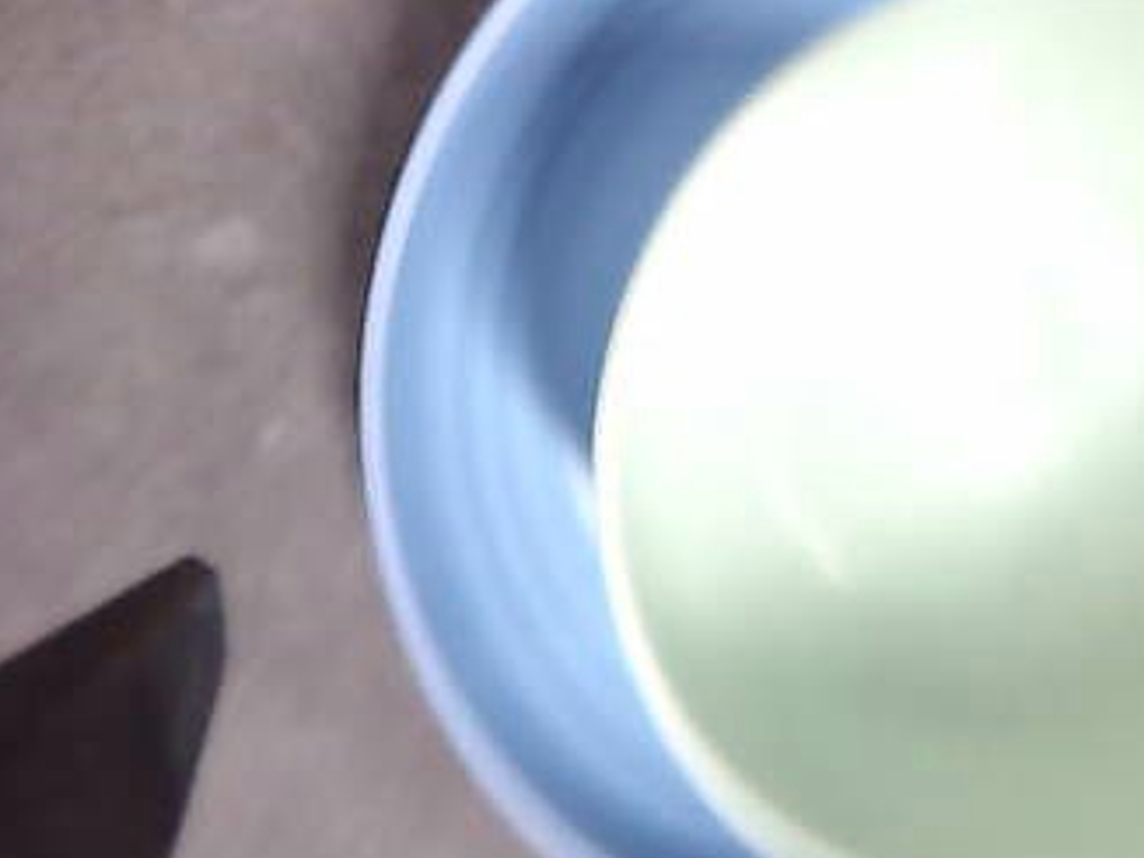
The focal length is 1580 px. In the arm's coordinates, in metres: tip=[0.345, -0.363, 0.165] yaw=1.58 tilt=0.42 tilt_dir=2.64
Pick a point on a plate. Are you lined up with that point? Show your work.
Plate: pixel (502, 386)
Going straight down, the gripper lands at: (636, 439)
Error right in the picture ≈ -0.016 m
Error up in the picture ≈ 0.004 m
Picture right, in the arm's axes = (cos(yaw), sin(yaw)) = (cos(1.58), sin(1.58)) = (-0.009, 1.000)
Picture up, in the arm's axes = (-sin(yaw), cos(yaw)) = (-1.000, -0.009)
Move = error right · picture right + error up · picture up = -0.016 · (-0.009, 1.000) + 0.004 · (-1.000, -0.009) = (-0.004, -0.016) m
Target = tip + move = (0.345, -0.363) + (-0.004, -0.016) = (0.341, -0.379) m
Distance to move = √((-0.004)² + (-0.016)²) = 0.016 m
Lined up (within 0.02 m)? 0.016 < 0.02, so yes
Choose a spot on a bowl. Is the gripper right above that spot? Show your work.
Bowl: pixel (1061, 421)
Going straight down, the gripper lands at: (636, 439)
Error right in the picture ≈ 0.081 m
Error up in the picture ≈ -0.006 m
Picture right, in the arm's axes = (cos(yaw), sin(yaw)) = (cos(1.58), sin(1.58)) = (-0.009, 1.000)
Picture up, in the arm's axes = (-sin(yaw), cos(yaw)) = (-1.000, -0.009)
Move = error right · picture right + error up · picture up = 0.081 · (-0.009, 1.000) + (-0.006) · (-1.000, -0.009) = (0.005, 0.081) m
Target = tip + move = (0.345, -0.363) + (0.005, 0.081) = (0.350, -0.282) m
Distance to move = √(0.005² + 0.081²) = 0.081 m
Lined up (within 0.02 m)? 0.081 ≥ 0.02, so no
